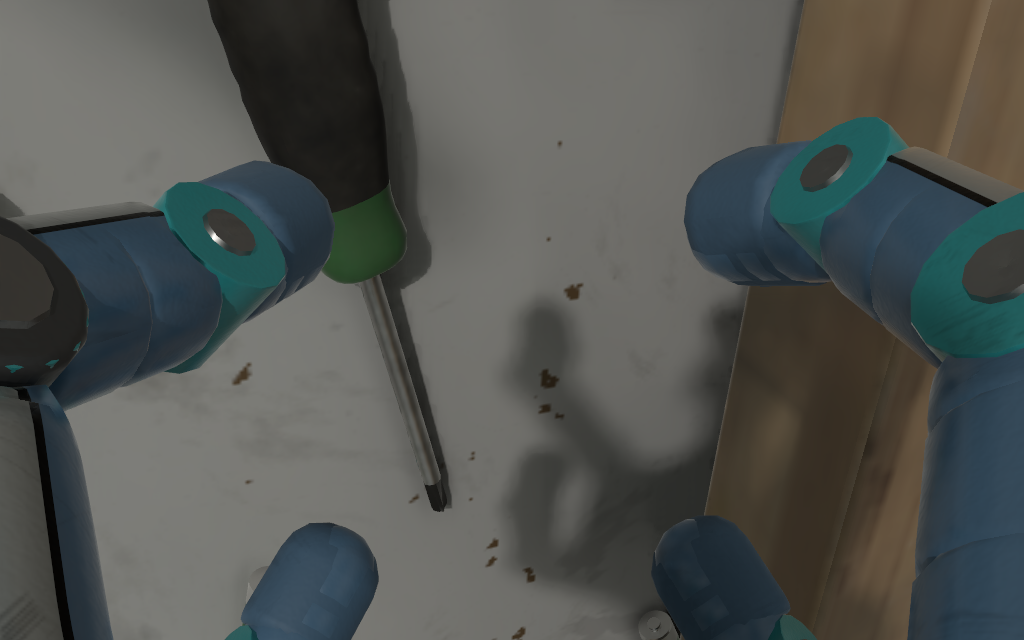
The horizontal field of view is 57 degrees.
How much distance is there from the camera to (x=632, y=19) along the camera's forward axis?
272 mm

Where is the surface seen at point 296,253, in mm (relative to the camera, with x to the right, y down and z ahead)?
(-23, -7, 99)

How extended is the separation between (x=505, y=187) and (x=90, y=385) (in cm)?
21.6

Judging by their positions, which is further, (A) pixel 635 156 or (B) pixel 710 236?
(A) pixel 635 156

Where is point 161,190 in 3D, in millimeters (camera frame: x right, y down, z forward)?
(-91, -34, 243)

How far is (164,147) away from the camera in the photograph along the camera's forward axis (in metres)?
0.24

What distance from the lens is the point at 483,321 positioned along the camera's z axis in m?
0.30

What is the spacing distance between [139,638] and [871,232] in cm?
29.5

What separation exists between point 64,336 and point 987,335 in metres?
0.06

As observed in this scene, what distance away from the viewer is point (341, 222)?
0.786ft

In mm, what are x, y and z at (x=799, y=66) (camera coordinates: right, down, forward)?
(50, -44, 162)

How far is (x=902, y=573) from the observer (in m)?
0.18

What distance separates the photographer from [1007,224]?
0.07 m

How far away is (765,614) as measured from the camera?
0.13 meters

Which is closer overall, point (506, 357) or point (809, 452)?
point (809, 452)

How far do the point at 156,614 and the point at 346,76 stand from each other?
0.624ft

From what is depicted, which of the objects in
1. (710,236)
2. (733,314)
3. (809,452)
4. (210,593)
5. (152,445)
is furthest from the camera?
(733,314)

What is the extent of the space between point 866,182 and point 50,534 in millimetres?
70

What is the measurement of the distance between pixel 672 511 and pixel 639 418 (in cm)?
5.4

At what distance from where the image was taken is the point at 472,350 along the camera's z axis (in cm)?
30.4

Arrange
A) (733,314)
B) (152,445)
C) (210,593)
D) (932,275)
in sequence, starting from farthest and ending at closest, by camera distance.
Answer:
(733,314), (210,593), (152,445), (932,275)

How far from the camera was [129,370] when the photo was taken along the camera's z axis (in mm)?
76
